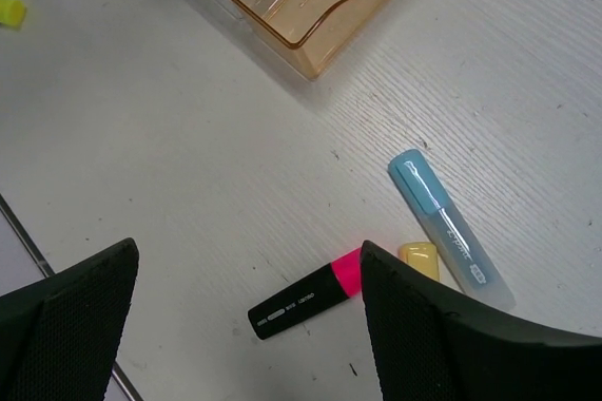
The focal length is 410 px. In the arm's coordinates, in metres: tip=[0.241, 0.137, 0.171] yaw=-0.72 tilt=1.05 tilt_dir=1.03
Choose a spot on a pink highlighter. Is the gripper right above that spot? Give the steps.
Pink highlighter: pixel (331, 284)
Spot straight below the gripper: (321, 254)
Offset right in the picture ≈ 0.009 m
Offset up in the picture ≈ -0.020 m
Picture right, in the arm's axes = (cos(yaw), sin(yaw)) = (cos(-0.72), sin(-0.72)) = (0.752, -0.659)
Picture up, in the arm's axes = (-sin(yaw), cos(yaw)) = (0.659, 0.752)
Move = offset right · picture right + offset up · picture up = 0.009 · (0.752, -0.659) + (-0.020) · (0.659, 0.752) = (-0.006, -0.021) m
New position = tip + move = (0.241, 0.137) + (-0.006, -0.021) = (0.235, 0.116) m
Distance to move = √((-0.006)² + (-0.021)²) = 0.022 m
Lined up (within 0.02 m)? 0.022 ≥ 0.02, so no
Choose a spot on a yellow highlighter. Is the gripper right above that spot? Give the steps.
Yellow highlighter: pixel (420, 255)
Spot straight below the gripper: (321, 254)
Offset right in the picture ≈ 0.067 m
Offset up in the picture ≈ -0.001 m
Picture right, in the arm's axes = (cos(yaw), sin(yaw)) = (cos(-0.72), sin(-0.72)) = (0.752, -0.659)
Picture up, in the arm's axes = (-sin(yaw), cos(yaw)) = (0.659, 0.752)
Move = offset right · picture right + offset up · picture up = 0.067 · (0.752, -0.659) + (-0.001) · (0.659, 0.752) = (0.050, -0.045) m
New position = tip + move = (0.241, 0.137) + (0.050, -0.045) = (0.291, 0.092) m
Distance to move = √(0.050² + (-0.045)²) = 0.067 m
Lined up (within 0.02 m)? 0.067 ≥ 0.02, so no
